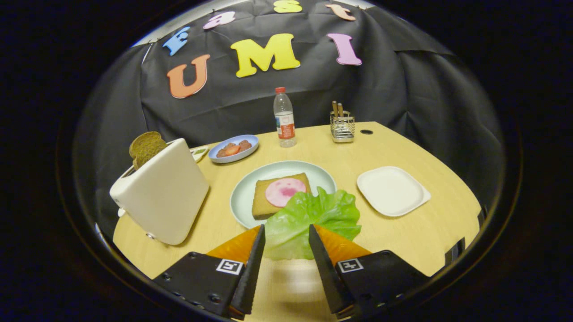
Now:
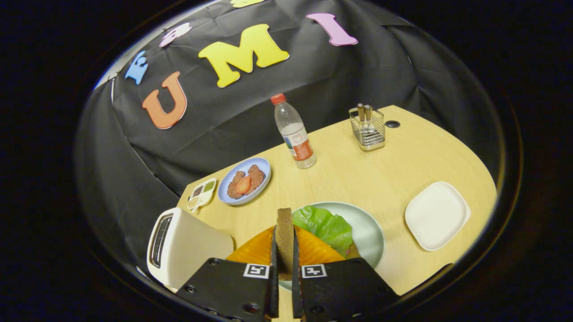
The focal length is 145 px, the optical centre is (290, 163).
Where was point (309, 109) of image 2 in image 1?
[302, 110]
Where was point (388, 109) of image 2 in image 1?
[368, 123]
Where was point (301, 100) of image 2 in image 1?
[298, 103]
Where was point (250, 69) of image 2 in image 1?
[265, 69]
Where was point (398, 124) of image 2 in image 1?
[371, 132]
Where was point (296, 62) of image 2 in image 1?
[303, 71]
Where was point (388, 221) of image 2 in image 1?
[342, 184]
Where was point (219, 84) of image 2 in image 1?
[237, 74]
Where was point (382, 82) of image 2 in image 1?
[373, 102]
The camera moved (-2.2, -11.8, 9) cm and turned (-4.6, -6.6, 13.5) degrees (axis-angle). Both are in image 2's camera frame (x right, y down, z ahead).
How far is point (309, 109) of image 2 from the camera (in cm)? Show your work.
Same point in image 1: (302, 110)
Lens distortion: too large to triangulate
Estimated depth ≈ 61.3 cm
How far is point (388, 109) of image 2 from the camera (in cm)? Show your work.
Same point in image 1: (368, 123)
Lens distortion: too large to triangulate
Estimated depth ≈ 48.8 cm
